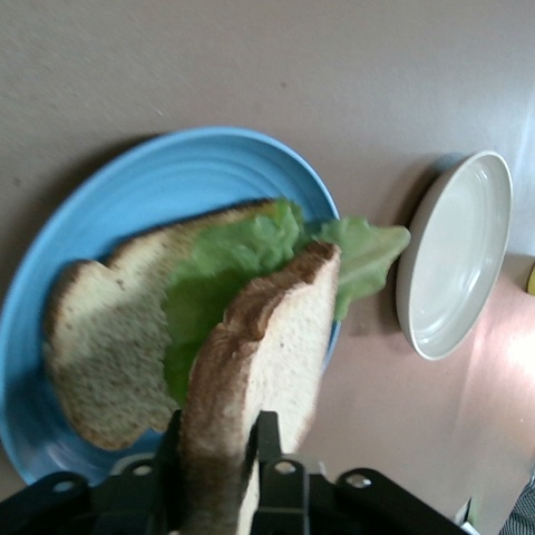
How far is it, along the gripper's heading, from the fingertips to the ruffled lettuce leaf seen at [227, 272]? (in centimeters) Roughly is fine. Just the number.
4
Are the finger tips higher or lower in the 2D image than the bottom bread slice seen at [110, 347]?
lower
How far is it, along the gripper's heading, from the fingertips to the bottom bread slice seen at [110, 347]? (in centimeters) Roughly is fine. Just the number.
2
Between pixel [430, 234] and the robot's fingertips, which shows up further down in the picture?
the robot's fingertips
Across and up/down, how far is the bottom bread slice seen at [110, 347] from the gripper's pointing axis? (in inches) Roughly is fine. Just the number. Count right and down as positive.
-2, -1
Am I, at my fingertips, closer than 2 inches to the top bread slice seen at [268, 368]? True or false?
true
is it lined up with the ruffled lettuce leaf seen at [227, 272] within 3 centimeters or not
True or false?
false
